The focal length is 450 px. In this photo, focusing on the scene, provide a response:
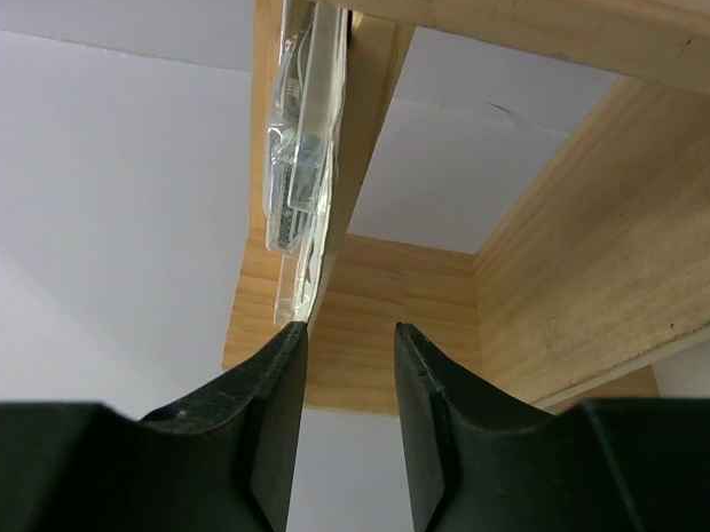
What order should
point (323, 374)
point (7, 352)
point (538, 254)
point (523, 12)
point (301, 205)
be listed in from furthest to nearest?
point (7, 352) > point (323, 374) > point (538, 254) > point (301, 205) > point (523, 12)

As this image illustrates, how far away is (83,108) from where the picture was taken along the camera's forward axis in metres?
0.59

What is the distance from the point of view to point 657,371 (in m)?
0.51

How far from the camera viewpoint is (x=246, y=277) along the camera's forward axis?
47.2 cm

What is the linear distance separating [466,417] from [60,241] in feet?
2.18

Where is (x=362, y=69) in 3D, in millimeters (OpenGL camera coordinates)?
(2, 51, -116)

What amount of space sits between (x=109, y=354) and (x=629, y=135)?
62.8 cm

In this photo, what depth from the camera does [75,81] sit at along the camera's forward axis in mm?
593

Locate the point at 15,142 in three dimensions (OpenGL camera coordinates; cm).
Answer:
(-44.5, 16.2, -58.2)

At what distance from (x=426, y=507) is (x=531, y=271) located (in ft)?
1.19

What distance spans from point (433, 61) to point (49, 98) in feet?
1.66

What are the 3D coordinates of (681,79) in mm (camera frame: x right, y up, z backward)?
(82, 47, -113)

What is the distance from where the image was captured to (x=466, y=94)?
63.1 cm

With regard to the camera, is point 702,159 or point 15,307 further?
point 15,307

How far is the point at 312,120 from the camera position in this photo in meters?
0.12

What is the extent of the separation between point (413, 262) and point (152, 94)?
0.42m

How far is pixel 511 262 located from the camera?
0.45 meters

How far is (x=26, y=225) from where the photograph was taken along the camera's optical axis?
0.58 metres

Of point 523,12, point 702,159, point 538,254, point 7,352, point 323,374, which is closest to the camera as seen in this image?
point 523,12

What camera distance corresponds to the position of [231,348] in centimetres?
43.1

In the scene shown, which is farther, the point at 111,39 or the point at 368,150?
the point at 111,39

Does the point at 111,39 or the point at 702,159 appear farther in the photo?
the point at 111,39

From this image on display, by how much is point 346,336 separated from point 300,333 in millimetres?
333
